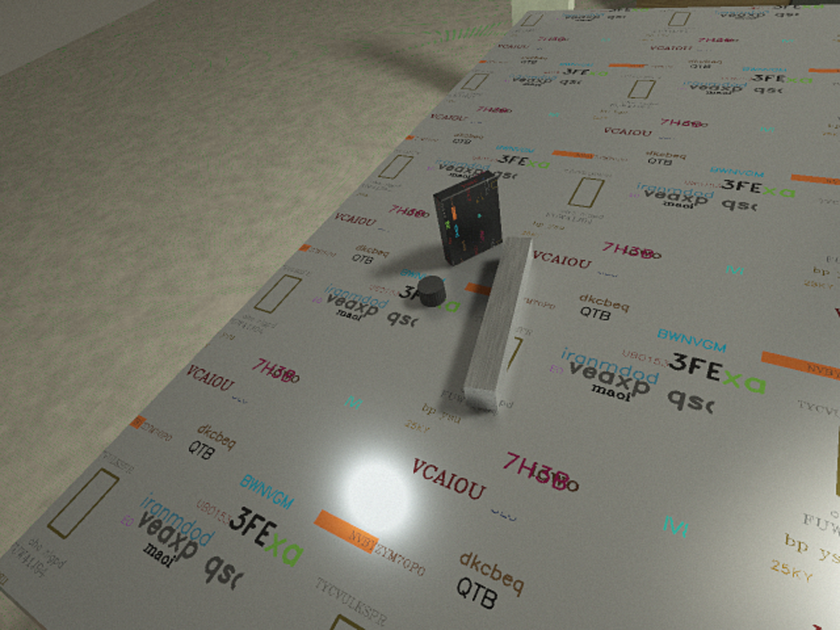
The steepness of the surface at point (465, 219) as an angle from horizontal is 90°.
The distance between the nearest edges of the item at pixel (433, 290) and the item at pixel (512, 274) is 4 centimeters.
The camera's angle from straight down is 45°.
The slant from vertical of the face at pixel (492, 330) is 90°.
